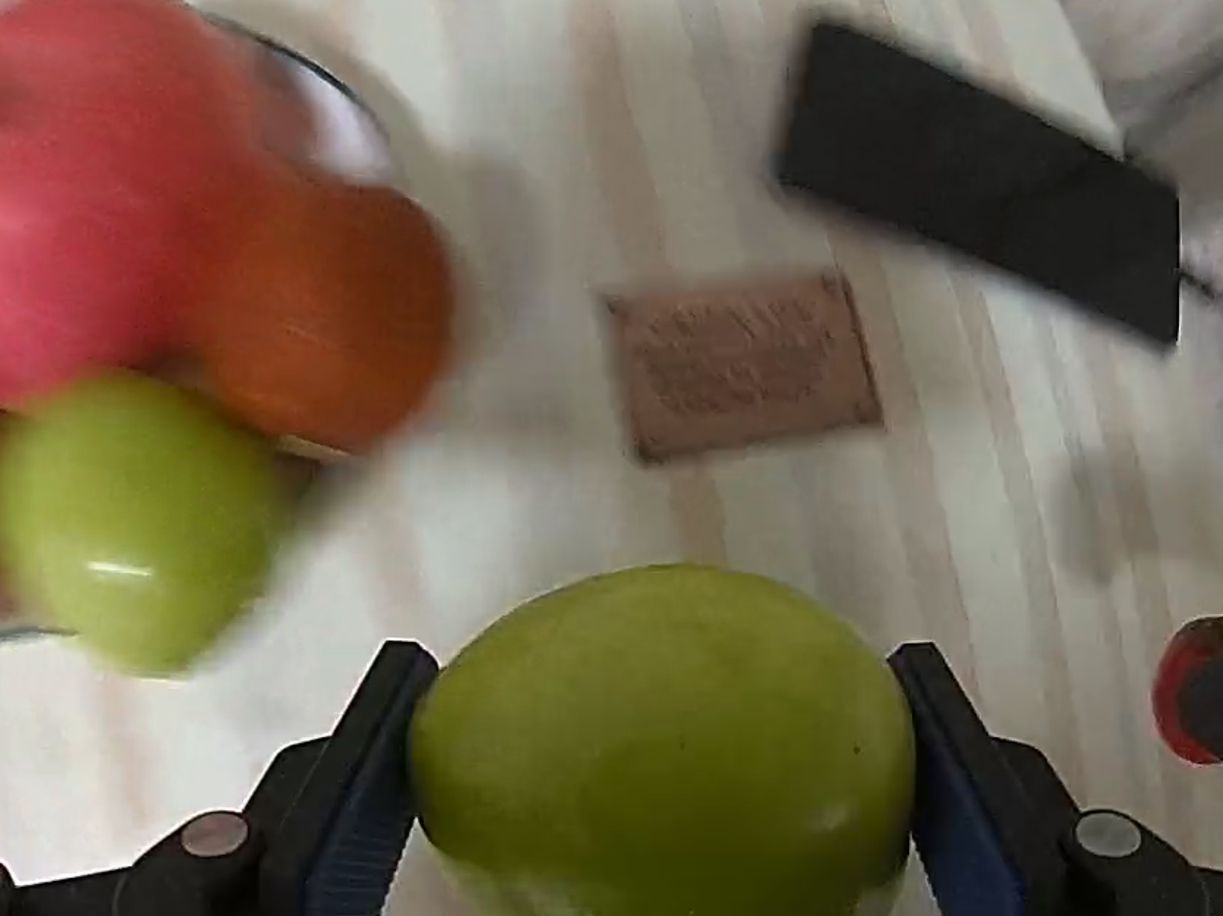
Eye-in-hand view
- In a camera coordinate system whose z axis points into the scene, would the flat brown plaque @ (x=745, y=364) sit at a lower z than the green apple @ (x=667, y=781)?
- No.
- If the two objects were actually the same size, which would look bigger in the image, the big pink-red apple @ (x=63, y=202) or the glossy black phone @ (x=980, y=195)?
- The big pink-red apple.
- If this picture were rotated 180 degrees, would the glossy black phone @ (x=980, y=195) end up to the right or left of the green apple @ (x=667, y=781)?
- Left.
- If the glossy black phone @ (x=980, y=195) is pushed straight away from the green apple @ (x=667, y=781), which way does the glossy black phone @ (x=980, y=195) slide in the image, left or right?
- Right.
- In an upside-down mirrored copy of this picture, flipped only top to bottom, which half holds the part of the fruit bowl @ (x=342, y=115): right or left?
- Left.
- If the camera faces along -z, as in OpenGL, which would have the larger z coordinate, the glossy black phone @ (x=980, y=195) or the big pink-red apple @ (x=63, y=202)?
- The big pink-red apple.
